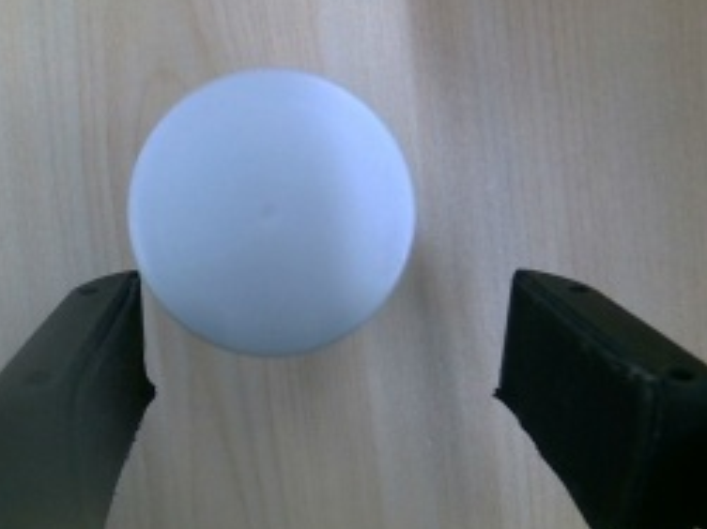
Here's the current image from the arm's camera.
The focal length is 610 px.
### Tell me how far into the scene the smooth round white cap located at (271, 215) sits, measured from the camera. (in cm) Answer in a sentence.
The distance between the lens and the smooth round white cap located at (271, 215) is 8.3 centimeters.

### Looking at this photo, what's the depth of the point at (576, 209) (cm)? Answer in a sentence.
The distance from the camera to the point at (576, 209) is 14.4 centimeters.

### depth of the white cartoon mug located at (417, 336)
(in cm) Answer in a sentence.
I can't find the white cartoon mug in this picture.

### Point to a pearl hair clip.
No pearl hair clip in view, so I can't say.

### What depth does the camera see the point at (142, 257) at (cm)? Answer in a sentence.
The distance between the lens and the point at (142, 257) is 8.3 centimeters.

